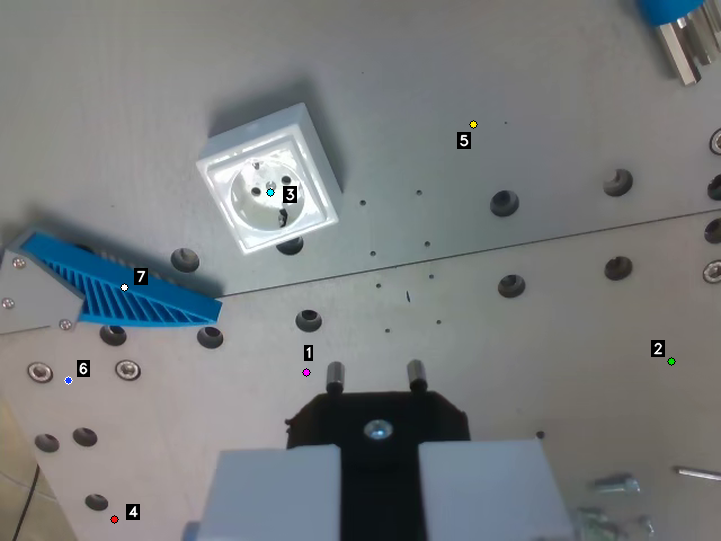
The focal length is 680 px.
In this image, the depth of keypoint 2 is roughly 20 inches.
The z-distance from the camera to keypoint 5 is 16 inches.
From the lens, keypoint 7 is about 17 inches away.
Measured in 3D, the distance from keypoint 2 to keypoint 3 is 12 inches.
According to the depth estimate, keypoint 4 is 22 inches from the camera.
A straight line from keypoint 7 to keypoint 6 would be 5 inches long.
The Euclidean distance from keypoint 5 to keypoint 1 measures 8 inches.
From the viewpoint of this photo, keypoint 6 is 20 inches away.
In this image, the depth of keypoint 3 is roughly 16 inches.
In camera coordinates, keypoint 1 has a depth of 20 inches.
